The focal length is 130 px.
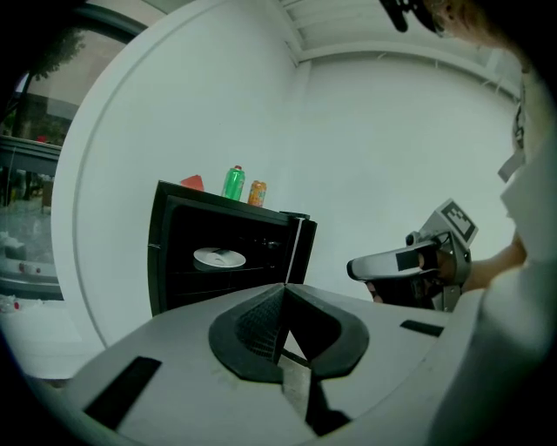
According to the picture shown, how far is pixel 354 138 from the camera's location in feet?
2.17

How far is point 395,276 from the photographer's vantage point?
10.3 cm

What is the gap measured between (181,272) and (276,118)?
99.8 centimetres

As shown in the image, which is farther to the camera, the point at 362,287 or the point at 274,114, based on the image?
the point at 274,114

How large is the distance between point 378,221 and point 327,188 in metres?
0.33

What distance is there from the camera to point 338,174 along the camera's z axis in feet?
2.28

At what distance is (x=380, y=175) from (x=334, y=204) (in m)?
0.31

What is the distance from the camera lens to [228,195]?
1.325 ft

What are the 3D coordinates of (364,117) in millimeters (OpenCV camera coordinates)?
(549, -688, 635)

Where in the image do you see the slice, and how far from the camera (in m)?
[192,182], 0.386 m

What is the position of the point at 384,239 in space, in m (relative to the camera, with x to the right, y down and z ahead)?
(0.528, 0.090, 0.563)

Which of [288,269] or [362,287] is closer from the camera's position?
[288,269]

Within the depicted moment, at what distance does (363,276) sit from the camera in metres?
0.12

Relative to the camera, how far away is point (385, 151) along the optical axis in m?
0.58

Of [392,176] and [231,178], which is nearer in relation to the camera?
[231,178]

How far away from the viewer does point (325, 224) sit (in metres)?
0.71

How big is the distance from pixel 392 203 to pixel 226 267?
2.582ft

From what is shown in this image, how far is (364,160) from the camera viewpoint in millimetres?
634
